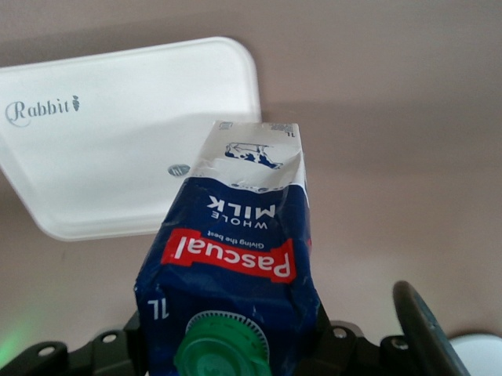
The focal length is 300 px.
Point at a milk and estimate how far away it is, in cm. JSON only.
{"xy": [236, 243], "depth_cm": 12.6}
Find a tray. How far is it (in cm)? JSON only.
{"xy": [102, 173], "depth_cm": 36.2}
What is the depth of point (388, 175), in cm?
37.4
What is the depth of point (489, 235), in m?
0.429
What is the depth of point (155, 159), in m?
0.353
